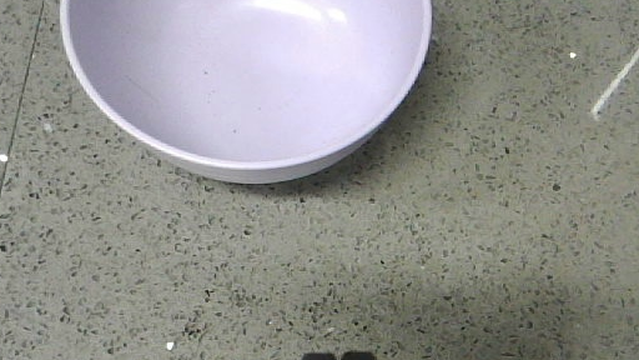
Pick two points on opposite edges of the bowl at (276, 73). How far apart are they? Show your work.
True size ~ 11.8 cm
Edges: (75, 73), (417, 73)
Apparent size = 417 - 75 = 342 px
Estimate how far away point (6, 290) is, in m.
0.24
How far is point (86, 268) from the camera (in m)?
0.25
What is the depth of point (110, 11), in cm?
24.2
